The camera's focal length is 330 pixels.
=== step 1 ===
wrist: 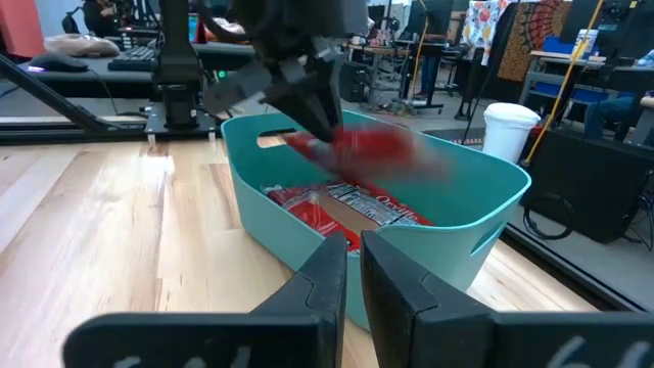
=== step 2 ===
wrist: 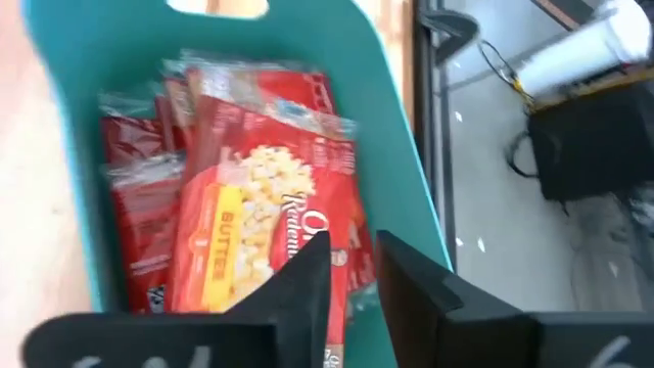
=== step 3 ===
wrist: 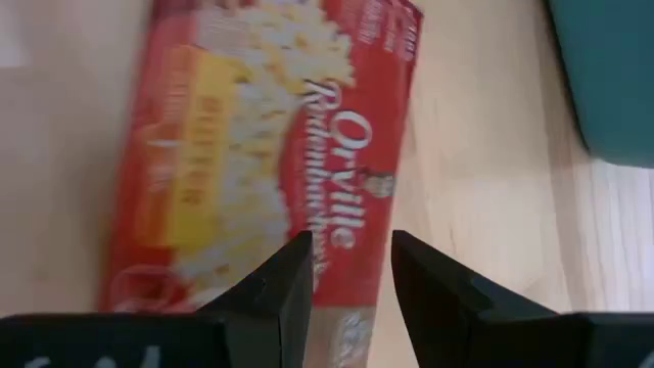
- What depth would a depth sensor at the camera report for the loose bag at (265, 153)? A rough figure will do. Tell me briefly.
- I'd estimate 11 cm.
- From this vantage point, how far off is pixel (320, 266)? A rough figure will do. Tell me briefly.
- Maybe 12 cm.
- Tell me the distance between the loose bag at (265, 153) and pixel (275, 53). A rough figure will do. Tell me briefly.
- Close to 3 cm.
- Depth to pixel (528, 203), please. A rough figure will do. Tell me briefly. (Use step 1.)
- Maybe 205 cm.
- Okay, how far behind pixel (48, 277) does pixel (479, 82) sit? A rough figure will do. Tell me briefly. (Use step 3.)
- 9 cm, approximately.
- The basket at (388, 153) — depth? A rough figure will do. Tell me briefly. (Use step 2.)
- The camera is 22 cm from the basket at (388, 153).
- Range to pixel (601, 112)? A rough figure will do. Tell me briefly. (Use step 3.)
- It's about 21 cm away.
